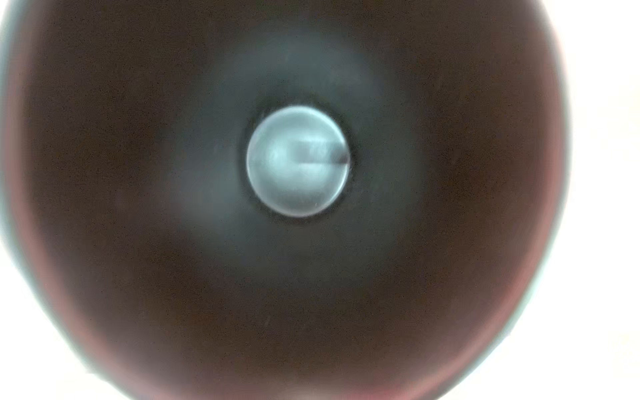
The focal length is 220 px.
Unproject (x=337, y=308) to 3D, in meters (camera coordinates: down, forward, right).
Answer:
(0.038, 0.080, 0.008)

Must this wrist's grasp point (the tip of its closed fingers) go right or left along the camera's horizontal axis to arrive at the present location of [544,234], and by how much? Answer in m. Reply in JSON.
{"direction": "right", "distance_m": 0.053}

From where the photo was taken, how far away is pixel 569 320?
167mm

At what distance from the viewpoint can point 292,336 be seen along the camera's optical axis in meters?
0.072

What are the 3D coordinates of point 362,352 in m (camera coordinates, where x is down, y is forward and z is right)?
(0.042, 0.064, 0.013)

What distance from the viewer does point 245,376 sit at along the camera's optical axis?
59 mm

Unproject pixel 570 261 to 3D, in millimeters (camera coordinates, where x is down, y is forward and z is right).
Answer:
(45, 163, 186)

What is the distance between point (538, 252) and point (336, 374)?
0.057 metres

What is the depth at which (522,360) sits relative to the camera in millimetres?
163

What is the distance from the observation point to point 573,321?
16.7 centimetres

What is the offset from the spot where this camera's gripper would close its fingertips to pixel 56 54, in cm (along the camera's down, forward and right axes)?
(-8.0, -4.6, -5.8)

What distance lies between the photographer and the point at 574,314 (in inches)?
6.58

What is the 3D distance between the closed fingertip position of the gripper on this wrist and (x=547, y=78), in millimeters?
104

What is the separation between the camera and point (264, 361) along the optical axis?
6.4 centimetres

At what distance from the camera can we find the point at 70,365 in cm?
14.1

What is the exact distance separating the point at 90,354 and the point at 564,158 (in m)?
0.113

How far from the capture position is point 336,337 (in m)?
0.070

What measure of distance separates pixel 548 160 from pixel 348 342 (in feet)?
0.228

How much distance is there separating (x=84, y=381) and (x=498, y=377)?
0.921 ft

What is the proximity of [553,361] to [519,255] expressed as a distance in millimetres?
198

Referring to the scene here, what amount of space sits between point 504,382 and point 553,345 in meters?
0.045
